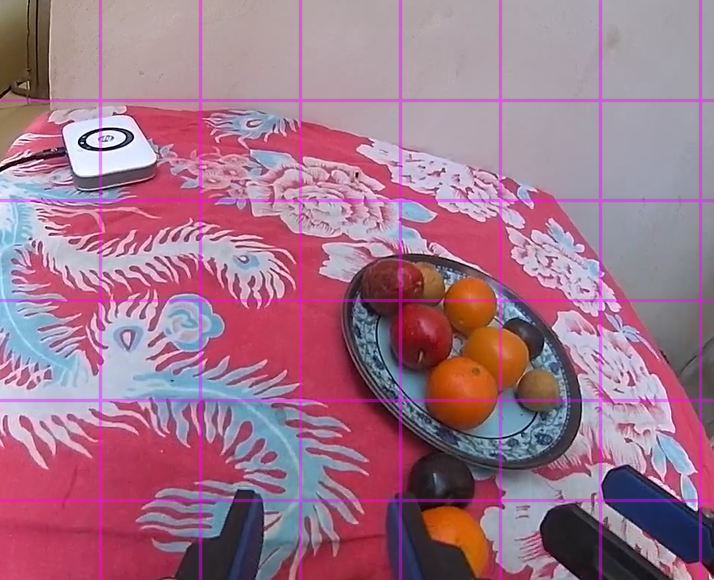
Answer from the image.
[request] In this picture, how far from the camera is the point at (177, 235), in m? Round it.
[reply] 0.25 metres.
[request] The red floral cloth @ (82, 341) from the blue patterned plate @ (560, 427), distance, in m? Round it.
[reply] 0.25 metres.
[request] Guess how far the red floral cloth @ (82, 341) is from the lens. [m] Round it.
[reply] 0.18 metres.
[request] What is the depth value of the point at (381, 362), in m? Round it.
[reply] 0.22 metres.
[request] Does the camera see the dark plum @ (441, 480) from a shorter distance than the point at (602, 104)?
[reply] Yes.
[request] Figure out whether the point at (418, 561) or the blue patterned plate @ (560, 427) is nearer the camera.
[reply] The point at (418, 561).
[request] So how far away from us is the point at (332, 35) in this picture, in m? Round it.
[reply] 0.36 metres.
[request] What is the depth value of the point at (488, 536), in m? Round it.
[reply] 0.17 metres.
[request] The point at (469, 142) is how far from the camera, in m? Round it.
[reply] 0.47 metres.
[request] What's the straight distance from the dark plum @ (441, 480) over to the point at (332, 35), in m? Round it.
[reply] 0.36 metres.
